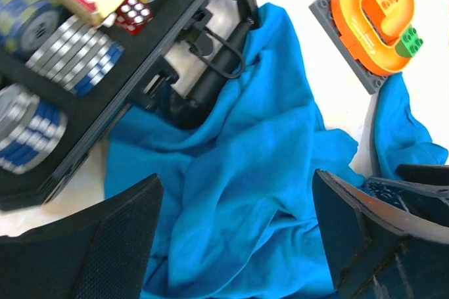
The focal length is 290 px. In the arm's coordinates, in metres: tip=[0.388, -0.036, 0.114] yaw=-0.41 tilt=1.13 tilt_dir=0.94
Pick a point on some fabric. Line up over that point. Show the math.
Fabric: pixel (238, 246)
Going straight down, the gripper lands at: (204, 184)
Offset right in the image: about 0.032 m
Offset up in the image: about -0.045 m
Image right, in the arm's axes = (cos(yaw), sin(yaw)) = (cos(-0.41), sin(-0.41)) = (0.917, -0.399)
Image up, in the arm's axes = (-sin(yaw), cos(yaw)) = (0.399, 0.917)
Move = offset right * image right + offset up * image up = 0.032 * (0.917, -0.399) + (-0.045) * (0.399, 0.917) = (0.011, -0.054) m
Target = tip + move = (0.388, -0.036) + (0.011, -0.054) = (0.399, -0.090) m
Distance to move = sqrt(0.011^2 + (-0.054)^2) = 0.055 m
Lined up already (within 0.02 m)? 0.055 >= 0.02, so no
